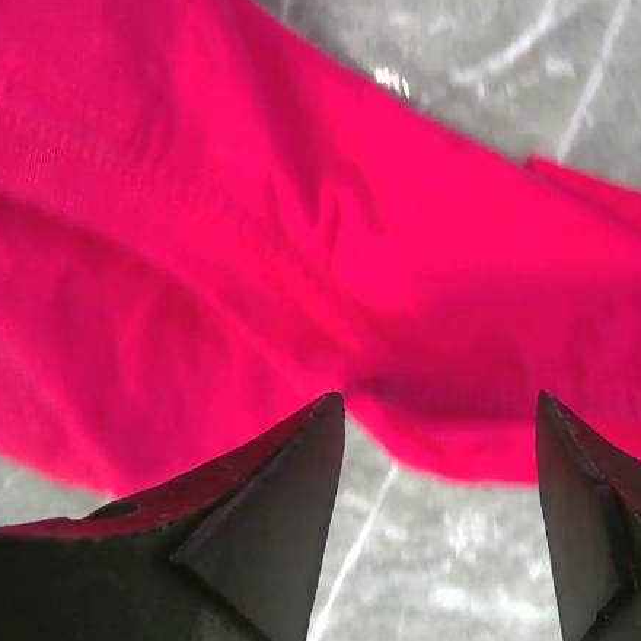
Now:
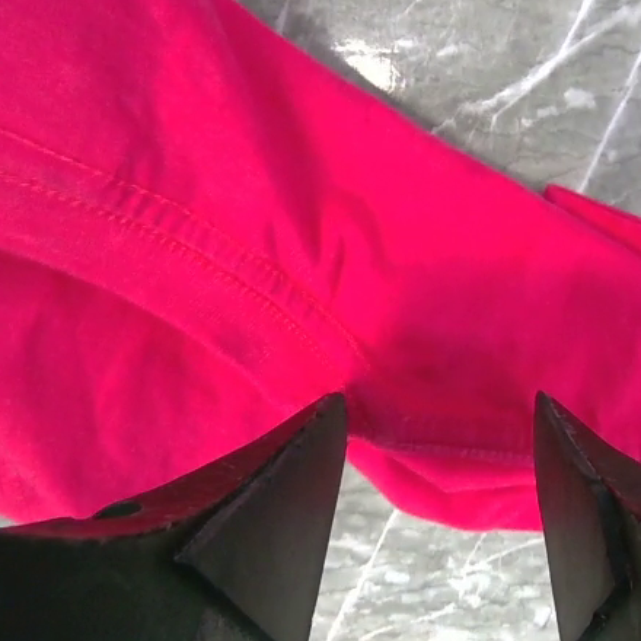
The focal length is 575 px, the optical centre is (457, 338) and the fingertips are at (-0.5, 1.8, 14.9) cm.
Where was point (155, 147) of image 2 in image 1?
[169, 110]
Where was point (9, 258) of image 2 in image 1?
[38, 210]
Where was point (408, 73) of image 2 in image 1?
[402, 45]
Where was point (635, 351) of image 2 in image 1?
[618, 308]
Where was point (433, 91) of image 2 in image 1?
[424, 61]
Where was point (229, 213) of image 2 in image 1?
[235, 175]
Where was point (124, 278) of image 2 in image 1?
[138, 233]
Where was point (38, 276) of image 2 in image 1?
[66, 229]
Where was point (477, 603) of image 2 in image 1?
[473, 560]
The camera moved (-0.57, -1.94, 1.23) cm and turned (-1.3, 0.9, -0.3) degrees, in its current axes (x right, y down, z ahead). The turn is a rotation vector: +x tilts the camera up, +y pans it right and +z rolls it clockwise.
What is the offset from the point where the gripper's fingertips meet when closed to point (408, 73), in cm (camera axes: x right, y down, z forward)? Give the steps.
Match in image 1: (402, 45)
Lens distortion: small
Corrected for the turn = (402, 45) rotated by (1.3, -0.9, 0.3) degrees = (394, 28)
Shift in y = 28 - 73 = -45 px
Pixels from centre = 28 - 338 = -310 px
Depth = (focal length * move down - pixels from centre * move ahead) / shift = (575 * (-1.94) - (-310) * 1.23) / (-45) = (-1115.5 - (-381.3)) / (-45) = -734.2 / (-45) = 16.3 cm
Right of the camera = (x - centre x) * depth / focal length = (408 - 457) * 16.3 / 575 = -1.4 cm
Down from the camera = (y - centre y) * depth / focal length = (73 - 338) * 16.3 / 575 = -7.5 cm
Offset = (right, down, depth) - fingertips = (-1.4, -7.5, 16.3) - (-0.5, 1.8, 14.9) = (-0.9, -9.3, 1.4) cm
Is that point where the fingertips would close? no
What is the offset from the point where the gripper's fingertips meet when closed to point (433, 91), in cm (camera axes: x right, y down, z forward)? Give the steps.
Match in image 1: (424, 61)
Lens distortion: small
Corrected for the turn = (424, 61) rotated by (1.3, -0.9, 0.3) degrees = (416, 44)
Shift in y = 44 - 91 = -47 px
Pixels from centre = 44 - 338 = -294 px
Depth = (focal length * move down - pixels from centre * move ahead) / shift = (575 * (-1.94) - (-294) * 1.23) / (-47) = (-1115.5 - (-361.62)) / (-47) = -753.88 / (-47) = 16.0 cm
Right of the camera = (x - centre x) * depth / focal length = (433 - 457) * 16.0 / 575 = -0.7 cm
Down from the camera = (y - centre y) * depth / focal length = (91 - 338) * 16.0 / 575 = -6.9 cm
Offset = (right, down, depth) - fingertips = (-0.7, -6.9, 16.0) - (-0.5, 1.8, 14.9) = (-0.2, -8.7, 1.1) cm
Is that point where the fingertips would close? no
